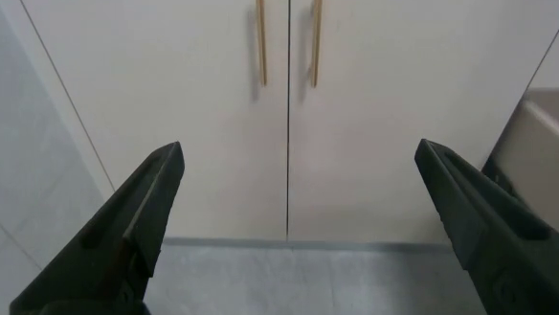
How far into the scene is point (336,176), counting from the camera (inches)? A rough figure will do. The depth is 25 in.
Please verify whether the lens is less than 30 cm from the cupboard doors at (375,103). no
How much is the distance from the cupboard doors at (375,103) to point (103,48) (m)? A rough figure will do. About 0.43 m apart.
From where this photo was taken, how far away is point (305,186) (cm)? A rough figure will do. Close to 65 cm.
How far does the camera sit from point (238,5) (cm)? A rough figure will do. That's 42 cm.
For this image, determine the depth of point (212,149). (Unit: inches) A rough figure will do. It's 23 in away.
